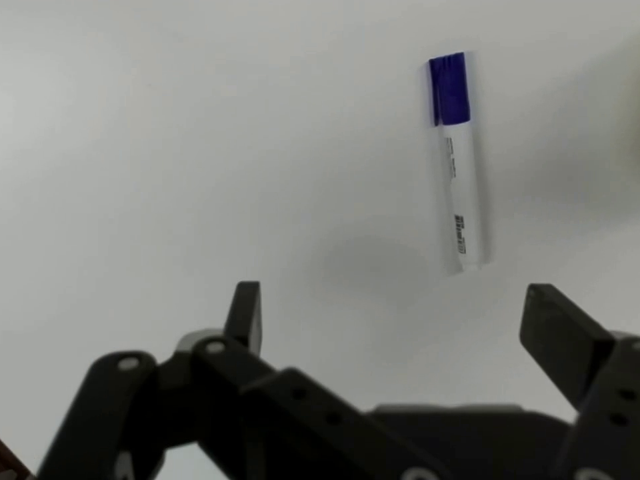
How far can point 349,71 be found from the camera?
0.942 ft

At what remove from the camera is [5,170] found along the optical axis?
0.317 meters

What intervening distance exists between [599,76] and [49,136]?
1.093 ft

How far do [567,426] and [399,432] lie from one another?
3.2cm

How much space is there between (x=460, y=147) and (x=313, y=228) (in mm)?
104

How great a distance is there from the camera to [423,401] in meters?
0.371

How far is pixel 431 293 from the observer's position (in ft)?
1.106

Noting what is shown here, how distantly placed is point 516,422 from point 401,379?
0.279 meters

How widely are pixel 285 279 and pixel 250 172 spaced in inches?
3.08

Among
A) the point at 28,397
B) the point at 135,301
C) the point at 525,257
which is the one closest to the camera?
the point at 525,257

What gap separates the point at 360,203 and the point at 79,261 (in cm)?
20.1

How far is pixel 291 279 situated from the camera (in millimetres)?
338

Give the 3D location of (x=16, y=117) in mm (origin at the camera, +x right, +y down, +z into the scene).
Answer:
(-193, -78, 304)

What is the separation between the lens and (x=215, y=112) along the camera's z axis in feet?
0.979

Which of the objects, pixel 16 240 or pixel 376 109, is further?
pixel 16 240

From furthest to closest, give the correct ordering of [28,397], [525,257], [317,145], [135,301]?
[28,397] > [135,301] > [525,257] > [317,145]

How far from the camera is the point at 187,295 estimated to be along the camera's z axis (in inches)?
13.59

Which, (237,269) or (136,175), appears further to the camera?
(237,269)

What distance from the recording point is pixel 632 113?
0.290 m

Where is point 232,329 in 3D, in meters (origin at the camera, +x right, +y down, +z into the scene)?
(-0.023, 0.023, 0.127)

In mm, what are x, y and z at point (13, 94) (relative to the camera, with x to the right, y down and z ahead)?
(-191, -91, 299)

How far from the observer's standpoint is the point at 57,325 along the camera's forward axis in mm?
360
